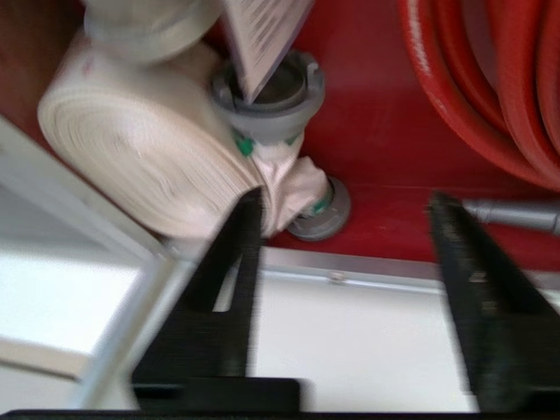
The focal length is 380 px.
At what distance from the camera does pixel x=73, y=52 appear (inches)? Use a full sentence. From the lens, pixel x=73, y=52 is about 13.4 inches away.
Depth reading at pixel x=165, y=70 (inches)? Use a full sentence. Pixel x=165, y=70 has a depth from the camera of 13.3 inches.
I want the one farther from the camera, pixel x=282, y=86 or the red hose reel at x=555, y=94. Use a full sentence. Given pixel x=282, y=86 and the red hose reel at x=555, y=94, the farther one from the lens is pixel x=282, y=86.
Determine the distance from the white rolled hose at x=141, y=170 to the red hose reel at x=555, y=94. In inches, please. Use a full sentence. A string stretched from the white rolled hose at x=141, y=170 to the red hose reel at x=555, y=94 would measure 14.9 inches.
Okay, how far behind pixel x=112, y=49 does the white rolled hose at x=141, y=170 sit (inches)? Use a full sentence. Compared with pixel x=112, y=49, the white rolled hose at x=141, y=170 is farther from the lens by 5.8 inches.
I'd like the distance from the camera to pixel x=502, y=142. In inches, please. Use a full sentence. Along the camera's viewing axis, pixel x=502, y=142 is 11.2 inches out.
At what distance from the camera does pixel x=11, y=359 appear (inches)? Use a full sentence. As far as I can tell, pixel x=11, y=359 is 25.7 inches from the camera.
